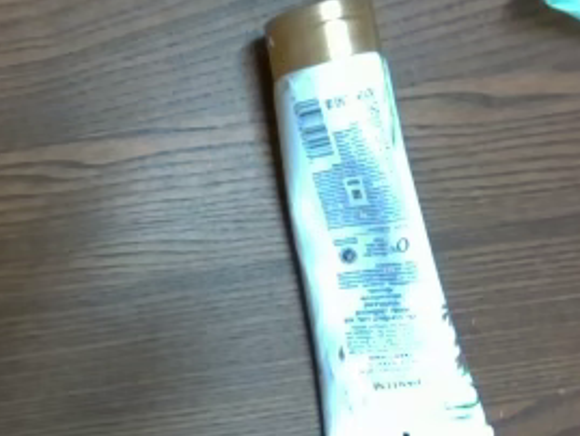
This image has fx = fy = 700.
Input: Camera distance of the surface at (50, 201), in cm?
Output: ~32.4 cm.
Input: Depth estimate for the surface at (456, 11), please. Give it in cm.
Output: ~37.2 cm.
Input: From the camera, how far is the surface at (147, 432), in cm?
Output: ~33.4 cm.
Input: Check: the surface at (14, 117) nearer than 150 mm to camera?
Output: No.
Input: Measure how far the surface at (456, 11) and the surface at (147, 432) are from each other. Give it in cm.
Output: ~25.4 cm.
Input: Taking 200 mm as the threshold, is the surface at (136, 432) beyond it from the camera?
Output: Yes.
